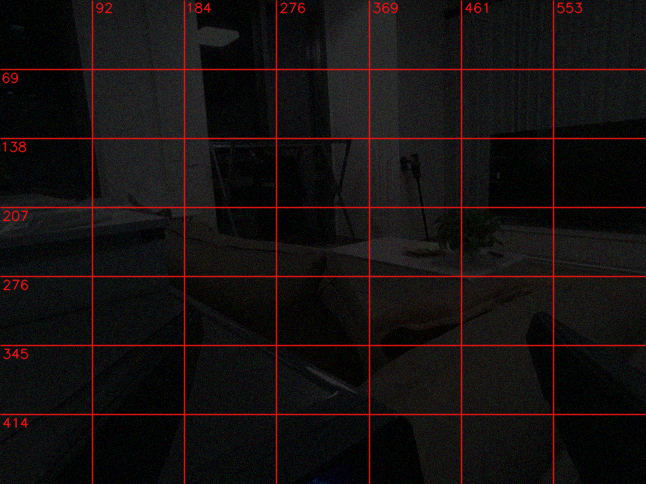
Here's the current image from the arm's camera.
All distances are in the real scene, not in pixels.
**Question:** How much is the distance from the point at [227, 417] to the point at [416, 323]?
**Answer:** 76.9 centimeters.

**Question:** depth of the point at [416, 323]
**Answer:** 101.1 centimeters.

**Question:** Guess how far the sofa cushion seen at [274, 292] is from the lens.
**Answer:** 70.9 centimeters.

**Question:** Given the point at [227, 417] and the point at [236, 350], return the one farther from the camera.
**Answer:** The point at [236, 350].

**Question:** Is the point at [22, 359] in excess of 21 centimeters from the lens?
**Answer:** Yes.

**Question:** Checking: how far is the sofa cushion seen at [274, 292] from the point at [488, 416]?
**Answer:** 39.1 centimeters.

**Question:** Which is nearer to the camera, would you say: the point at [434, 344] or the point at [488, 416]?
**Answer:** The point at [488, 416].

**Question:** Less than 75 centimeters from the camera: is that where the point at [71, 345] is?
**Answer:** Yes.

